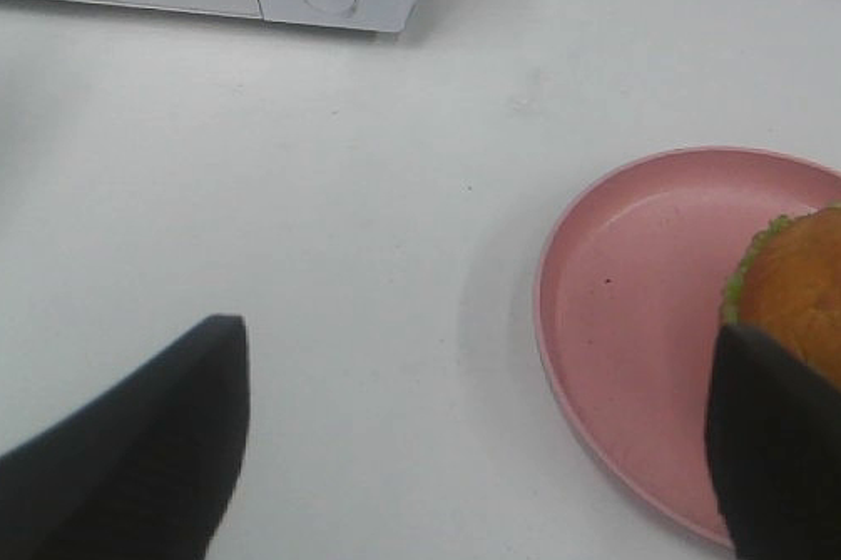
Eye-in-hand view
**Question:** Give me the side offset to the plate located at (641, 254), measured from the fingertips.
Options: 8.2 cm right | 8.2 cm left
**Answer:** 8.2 cm right

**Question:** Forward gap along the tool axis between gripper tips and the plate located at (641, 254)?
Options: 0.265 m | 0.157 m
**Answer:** 0.265 m

